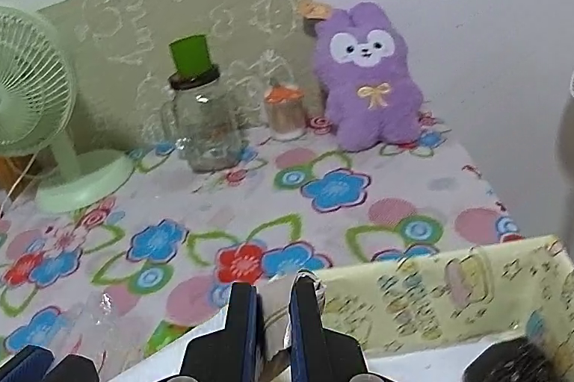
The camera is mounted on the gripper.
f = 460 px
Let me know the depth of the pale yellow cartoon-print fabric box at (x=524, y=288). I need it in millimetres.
280 millimetres
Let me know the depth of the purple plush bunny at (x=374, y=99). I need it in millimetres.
603 millimetres
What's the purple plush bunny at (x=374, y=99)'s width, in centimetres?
12.2 centimetres
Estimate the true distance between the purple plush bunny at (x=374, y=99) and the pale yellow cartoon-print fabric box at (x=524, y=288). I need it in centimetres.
37.4 centimetres
